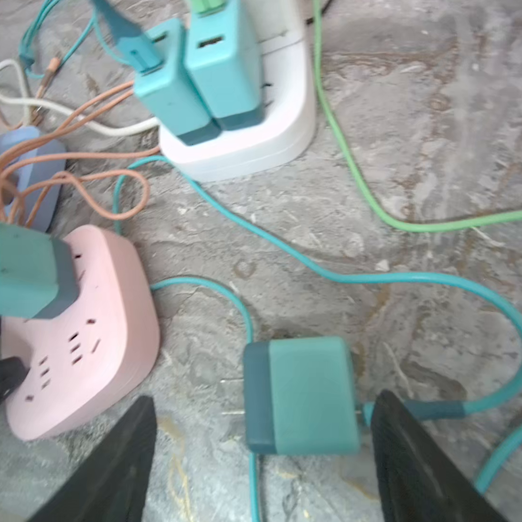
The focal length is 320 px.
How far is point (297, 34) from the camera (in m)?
0.177
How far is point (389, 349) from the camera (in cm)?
14.5
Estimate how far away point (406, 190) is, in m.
0.164
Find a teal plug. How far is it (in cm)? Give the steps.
Position in the image: (298, 373)
Edge pixels: (244, 401), (354, 394)
Size in pixels = √((354 - 244)² + (401 - 394)²) = 110 px
Real size ≈ 4.5 cm
Distance = focal length × real size / size in pixels = 320 × 4.5 / 110 = 13.1 cm
